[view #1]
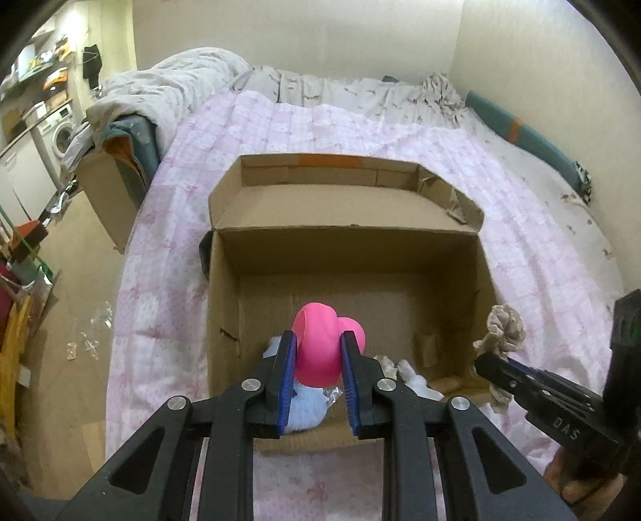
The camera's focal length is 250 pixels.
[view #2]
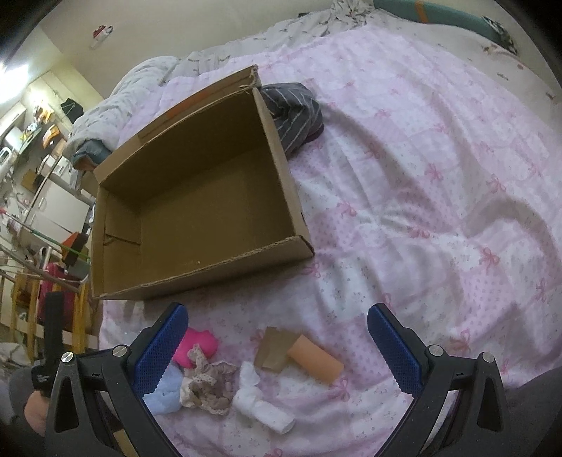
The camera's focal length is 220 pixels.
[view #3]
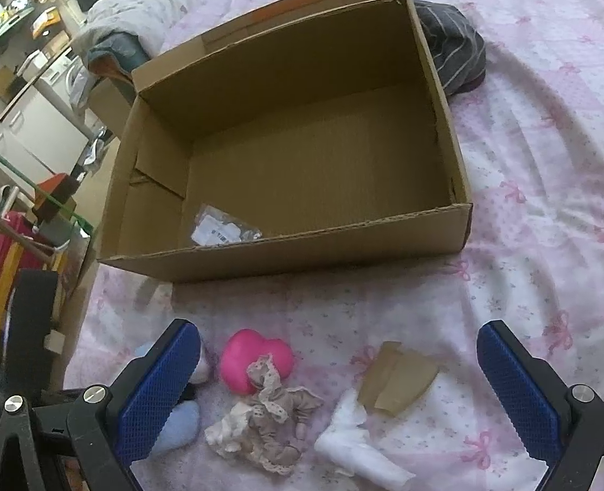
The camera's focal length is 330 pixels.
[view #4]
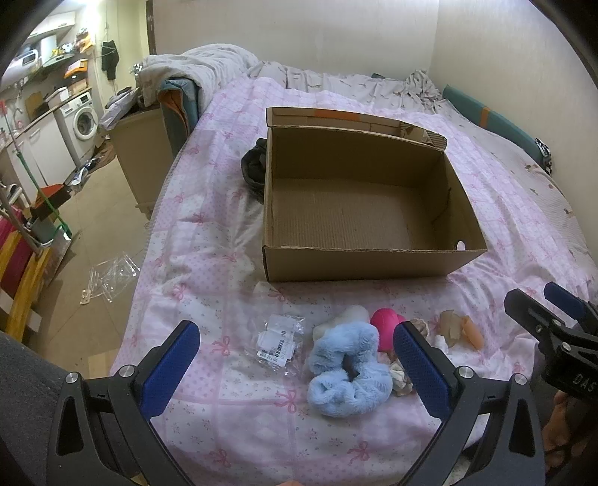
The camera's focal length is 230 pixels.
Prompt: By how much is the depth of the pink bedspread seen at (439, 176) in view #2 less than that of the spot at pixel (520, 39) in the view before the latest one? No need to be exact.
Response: 0.08 m

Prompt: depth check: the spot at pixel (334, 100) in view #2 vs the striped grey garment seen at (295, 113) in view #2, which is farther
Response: The spot at pixel (334, 100) in view #2

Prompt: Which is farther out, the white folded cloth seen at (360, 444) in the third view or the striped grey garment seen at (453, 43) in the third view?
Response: The striped grey garment

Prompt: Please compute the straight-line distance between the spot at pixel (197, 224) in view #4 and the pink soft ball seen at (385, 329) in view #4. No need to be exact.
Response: 0.29 m

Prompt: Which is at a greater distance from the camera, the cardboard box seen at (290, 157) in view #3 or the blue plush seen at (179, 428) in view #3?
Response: The cardboard box

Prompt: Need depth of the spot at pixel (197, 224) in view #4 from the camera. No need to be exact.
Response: 0.33 m

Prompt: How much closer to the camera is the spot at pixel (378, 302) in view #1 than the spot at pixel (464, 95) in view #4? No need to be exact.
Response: 0.62 m

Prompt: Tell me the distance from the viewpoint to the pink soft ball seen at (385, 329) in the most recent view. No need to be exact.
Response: 0.21 m

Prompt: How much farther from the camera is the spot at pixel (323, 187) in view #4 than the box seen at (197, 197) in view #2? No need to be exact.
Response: 0.06 m

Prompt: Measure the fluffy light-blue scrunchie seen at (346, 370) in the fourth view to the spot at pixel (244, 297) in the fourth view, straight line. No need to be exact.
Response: 0.14 m

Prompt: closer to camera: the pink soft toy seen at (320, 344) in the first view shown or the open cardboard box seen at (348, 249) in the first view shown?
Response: The pink soft toy

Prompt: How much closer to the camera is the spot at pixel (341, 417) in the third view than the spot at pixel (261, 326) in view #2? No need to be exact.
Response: 0.03 m

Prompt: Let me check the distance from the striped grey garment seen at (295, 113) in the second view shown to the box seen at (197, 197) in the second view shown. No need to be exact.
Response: 0.19 m

